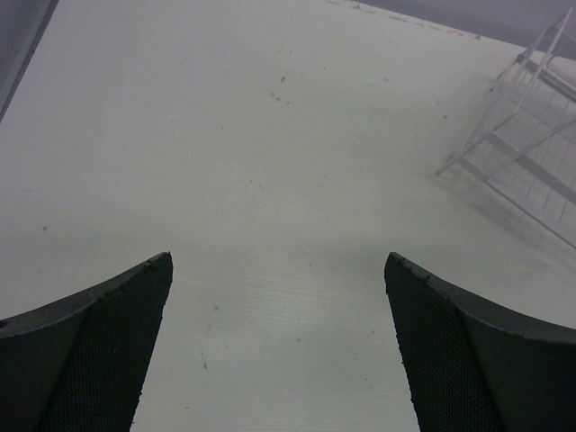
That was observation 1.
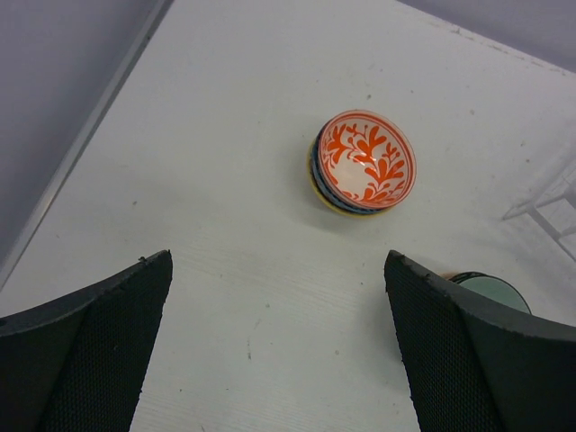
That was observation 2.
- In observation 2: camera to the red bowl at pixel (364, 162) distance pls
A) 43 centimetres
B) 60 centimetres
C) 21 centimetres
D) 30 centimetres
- A
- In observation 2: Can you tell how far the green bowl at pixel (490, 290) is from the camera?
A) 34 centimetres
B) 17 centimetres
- A
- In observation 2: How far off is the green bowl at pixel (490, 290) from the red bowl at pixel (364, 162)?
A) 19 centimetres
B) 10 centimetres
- A
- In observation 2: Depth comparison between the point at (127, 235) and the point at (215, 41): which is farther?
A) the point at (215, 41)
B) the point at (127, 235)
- A
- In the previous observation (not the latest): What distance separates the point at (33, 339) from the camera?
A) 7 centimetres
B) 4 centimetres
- A
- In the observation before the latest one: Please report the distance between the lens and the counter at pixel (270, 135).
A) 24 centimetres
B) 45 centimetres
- B
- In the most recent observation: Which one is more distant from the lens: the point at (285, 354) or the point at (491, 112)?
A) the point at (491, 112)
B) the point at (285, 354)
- A
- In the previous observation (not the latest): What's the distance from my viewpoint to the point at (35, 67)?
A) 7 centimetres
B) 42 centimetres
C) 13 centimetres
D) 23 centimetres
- B
